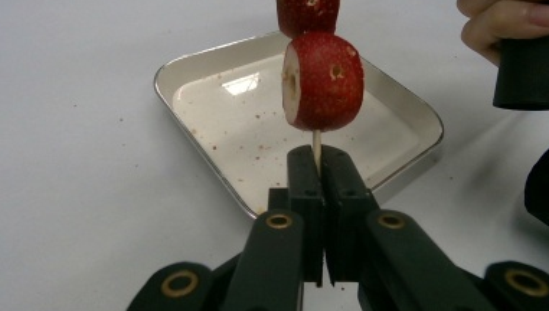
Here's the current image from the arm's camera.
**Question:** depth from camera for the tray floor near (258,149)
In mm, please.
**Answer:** 190

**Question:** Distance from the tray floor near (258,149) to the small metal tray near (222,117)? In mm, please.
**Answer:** 35

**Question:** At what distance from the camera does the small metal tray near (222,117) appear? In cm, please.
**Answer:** 20.4

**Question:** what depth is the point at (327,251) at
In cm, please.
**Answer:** 8.2

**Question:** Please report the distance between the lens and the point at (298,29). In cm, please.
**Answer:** 9.5

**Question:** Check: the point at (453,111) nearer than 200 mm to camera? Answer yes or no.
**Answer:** no

